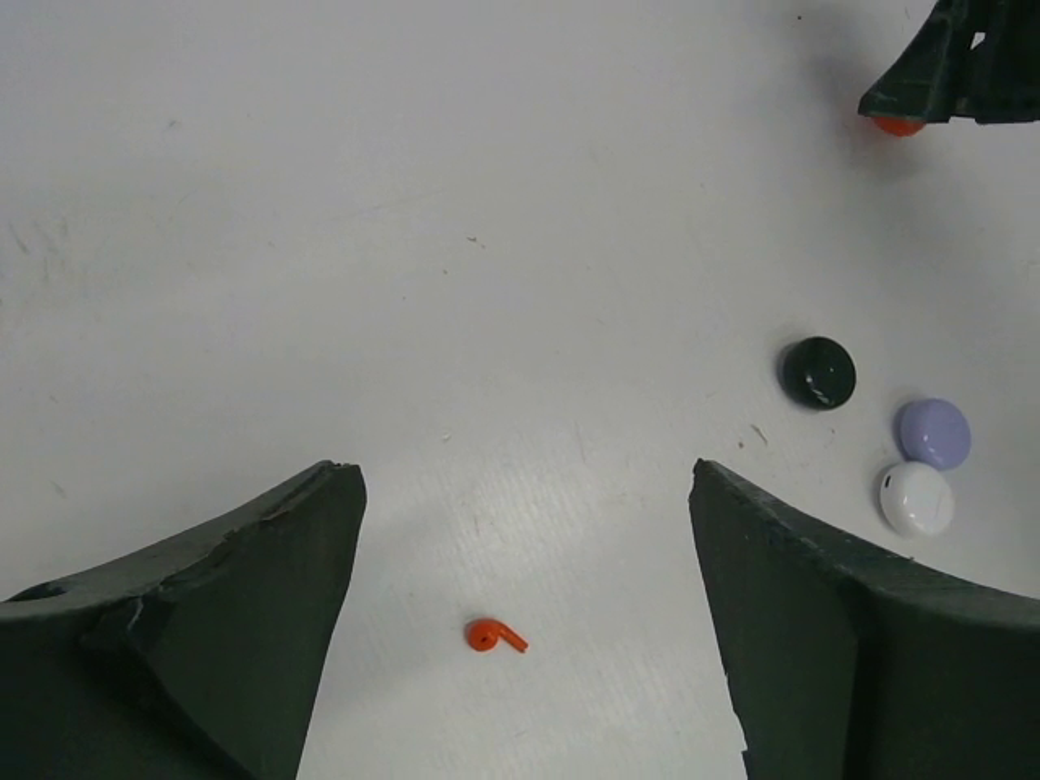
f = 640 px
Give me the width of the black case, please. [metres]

0.049 m

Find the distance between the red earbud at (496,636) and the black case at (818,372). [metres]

0.256 m

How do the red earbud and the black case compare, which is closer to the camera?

the red earbud

